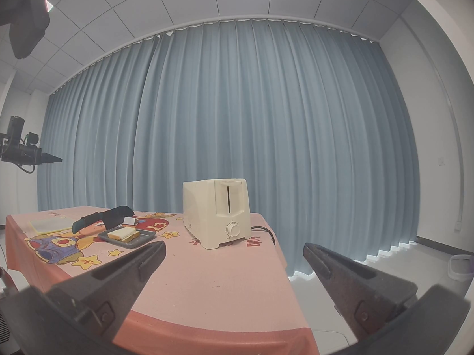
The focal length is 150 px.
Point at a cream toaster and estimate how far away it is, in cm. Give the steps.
Pixel: (216, 206)
Edges: (214, 179), (218, 246)
Apparent size = √((218 − 214)² + (246 − 179)²) = 67 px
Physical size ≈ 15.5 cm
Distance from the camera = focal length × physical size ÷ apparent size = 150 × 15.5 ÷ 67 = 34.7 cm
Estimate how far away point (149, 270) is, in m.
0.076
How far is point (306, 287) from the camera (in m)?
0.918
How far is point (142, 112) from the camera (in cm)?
125.8
